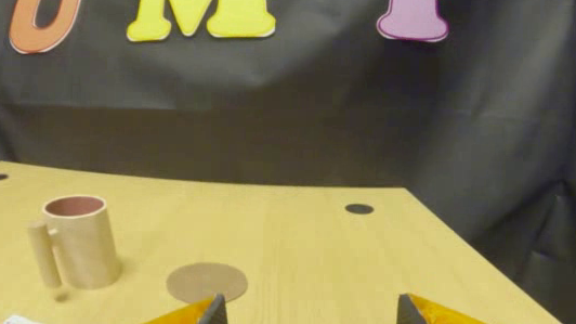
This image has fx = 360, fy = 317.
Query: Quick check: how far is the spot at pixel [250, 16] from the spot at pixel [162, 85]? Use cm. Digits only.
Result: 25.5
Query: How much distance separates the camera from the spot at pixel [551, 114]? Use cm. Digits only.
Result: 60.3
Query: Who's closer to the camera, the spot at pixel [286, 9] or the spot at pixel [321, 323]?
Result: spot at pixel [321, 323]
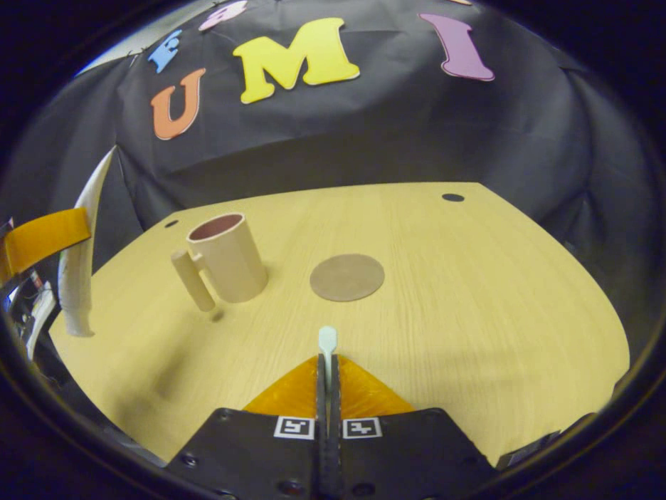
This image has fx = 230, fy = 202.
Query: Quick check: how far is the spot at pixel [218, 152] from the spot at pixel [146, 210]? Use cm. Digits only.
Result: 56.7
Query: How much distance separates the camera from the spot at pixel [225, 95]? Use cm. Digits only.
Result: 49.7
Query: Who's closer to the camera, the spot at pixel [146, 210] or the spot at pixel [250, 169]?
Result: spot at pixel [250, 169]
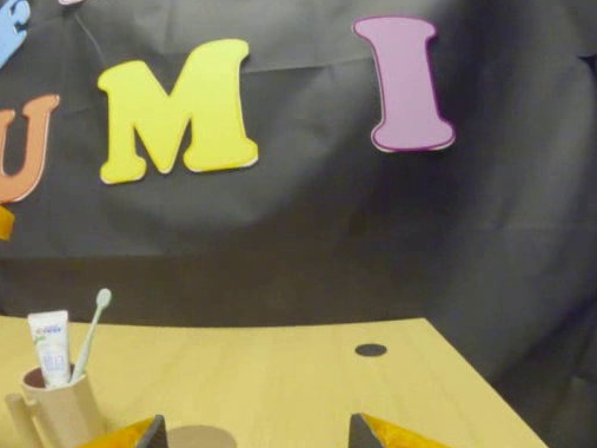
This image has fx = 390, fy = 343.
Query: Quick check: how far is the spot at pixel [378, 63] from the spot at pixel [432, 178]? Use cm. Digits only.
Result: 26.1
Query: How much distance separates the camera from the spot at pixel [121, 2]? Use cm. Digits only.
Result: 76.7
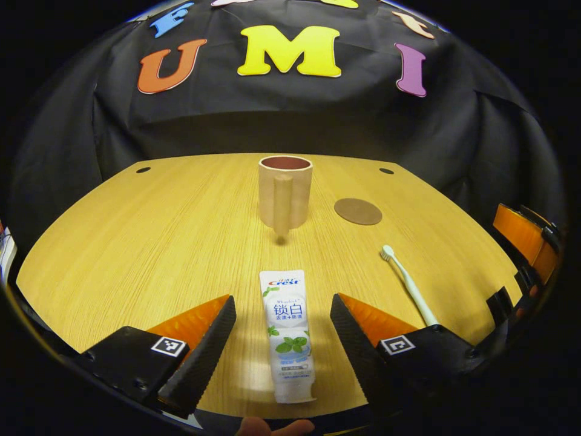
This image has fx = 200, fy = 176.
Query: Quick check: how far is the spot at pixel [203, 286] from the spot at pixel [157, 220]? Use cm. Digits only.
Result: 17.1
Query: How much distance separates the camera from the spot at pixel [146, 140]? Use cm. Digits only.
Result: 52.8
